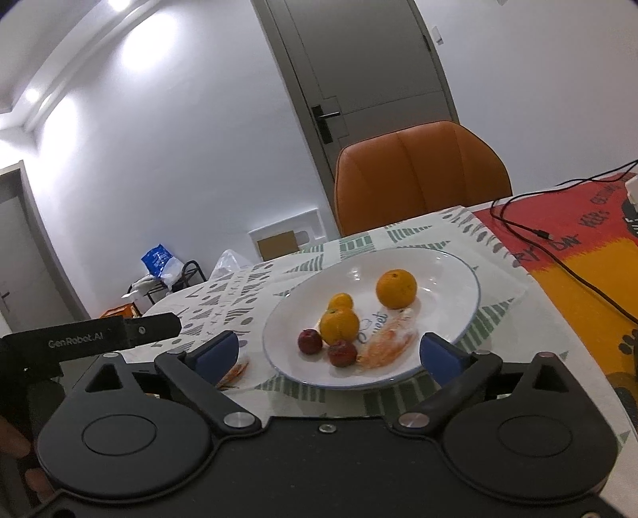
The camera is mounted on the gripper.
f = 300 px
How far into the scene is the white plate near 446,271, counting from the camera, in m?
0.285 m

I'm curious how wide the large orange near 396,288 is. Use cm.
4.2 cm

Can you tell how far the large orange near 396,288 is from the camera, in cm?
28.9 cm

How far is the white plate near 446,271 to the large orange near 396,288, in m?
0.055 m

